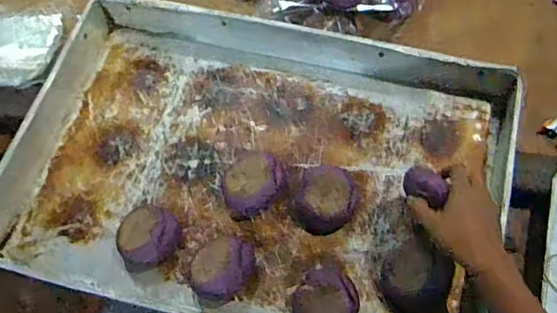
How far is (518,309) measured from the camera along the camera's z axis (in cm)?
47.2

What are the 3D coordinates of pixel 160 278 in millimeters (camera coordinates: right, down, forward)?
(-145, 153, 657)

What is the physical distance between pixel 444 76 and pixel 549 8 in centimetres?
28.3

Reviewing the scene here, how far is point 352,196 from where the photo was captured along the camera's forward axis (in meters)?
0.660

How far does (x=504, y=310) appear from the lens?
0.480m

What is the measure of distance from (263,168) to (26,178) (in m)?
0.325

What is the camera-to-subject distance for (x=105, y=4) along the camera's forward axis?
819 mm

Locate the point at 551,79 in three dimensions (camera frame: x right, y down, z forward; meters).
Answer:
(0.423, -0.121, 0.775)

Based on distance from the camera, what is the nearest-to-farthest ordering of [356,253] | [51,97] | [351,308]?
[351,308] → [356,253] → [51,97]

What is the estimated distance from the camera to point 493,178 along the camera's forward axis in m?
0.672

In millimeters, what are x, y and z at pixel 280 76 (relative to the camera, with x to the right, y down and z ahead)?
(5, -116, 774)

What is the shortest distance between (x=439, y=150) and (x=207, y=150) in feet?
1.057

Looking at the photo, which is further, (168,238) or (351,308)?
(168,238)

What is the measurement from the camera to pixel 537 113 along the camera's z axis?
753mm

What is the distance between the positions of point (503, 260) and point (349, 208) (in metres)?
0.210

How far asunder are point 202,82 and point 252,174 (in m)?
0.187

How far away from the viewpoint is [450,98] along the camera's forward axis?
0.729 metres

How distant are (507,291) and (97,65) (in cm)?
65.4

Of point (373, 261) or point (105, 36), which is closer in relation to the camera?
point (373, 261)

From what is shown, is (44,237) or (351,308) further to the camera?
(44,237)

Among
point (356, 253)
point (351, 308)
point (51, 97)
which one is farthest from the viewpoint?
point (51, 97)

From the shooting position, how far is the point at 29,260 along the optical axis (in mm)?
682

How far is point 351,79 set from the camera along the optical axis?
765mm
